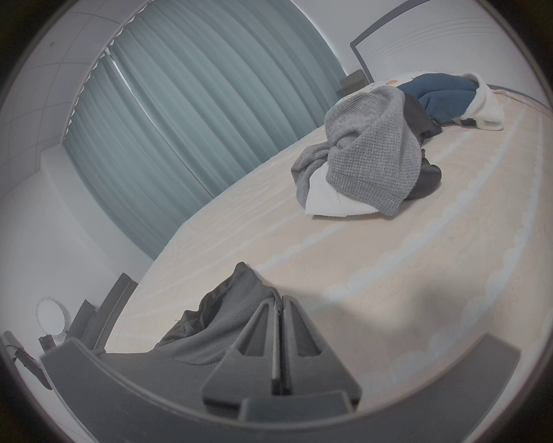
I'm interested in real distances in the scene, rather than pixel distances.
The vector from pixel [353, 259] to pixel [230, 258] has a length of 212mm.
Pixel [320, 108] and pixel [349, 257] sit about 1482mm from each other.
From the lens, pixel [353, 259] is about 132mm away.
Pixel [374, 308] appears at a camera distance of 90mm.
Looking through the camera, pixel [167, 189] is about 1356mm away.
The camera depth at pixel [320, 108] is 1123mm.
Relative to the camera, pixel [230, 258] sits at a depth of 268mm.
